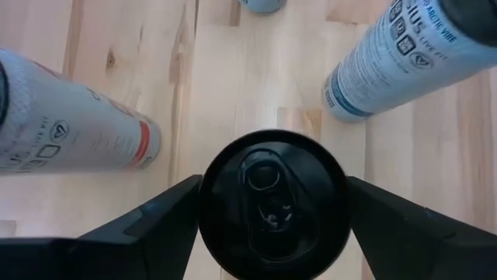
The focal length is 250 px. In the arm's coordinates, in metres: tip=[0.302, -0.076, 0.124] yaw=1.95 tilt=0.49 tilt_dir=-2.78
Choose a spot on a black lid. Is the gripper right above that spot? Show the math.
Black lid: at (275, 222)
Where the gripper would land: (274, 186)
Error right in the image ≈ -0.003 m
Error up in the image ≈ -0.012 m
Image right, in the arm's axes = (cos(yaw), sin(yaw)) = (cos(1.95), sin(1.95)) = (-0.370, 0.929)
Image up, in the arm's axes = (-sin(yaw), cos(yaw)) = (-0.929, -0.370)
Move = error right * image right + error up * image up = -0.003 * (-0.370, 0.929) + (-0.012) * (-0.929, -0.370) = (0.012, 0.002) m
Goal = tip + move = (0.302, -0.076) + (0.012, 0.002) = (0.314, -0.074) m
Length of the move = sqrt(0.012^2 + 0.002^2) = 0.012 m
Lined up (within 0.02 m)? 0.012 < 0.02, so yes
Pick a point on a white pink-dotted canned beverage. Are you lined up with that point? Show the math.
White pink-dotted canned beverage: at (71, 131)
Where the gripper would land: (274, 186)
Error right in the image ≈ -0.097 m
Error up in the image ≈ 0.025 m
Image right, in the arm's axes = (cos(yaw), sin(yaw)) = (cos(1.95), sin(1.95)) = (-0.370, 0.929)
Image up, in the arm's axes = (-sin(yaw), cos(yaw)) = (-0.929, -0.370)
Move = error right * image right + error up * image up = -0.097 * (-0.370, 0.929) + 0.025 * (-0.929, -0.370) = (0.013, -0.099) m
Goal = tip + move = (0.302, -0.076) + (0.013, -0.099) = (0.315, -0.175) m
Length of the move = sqrt(0.013^2 + (-0.099)^2) = 0.100 m
Lined up (within 0.02 m)? 0.100 >= 0.02, so no
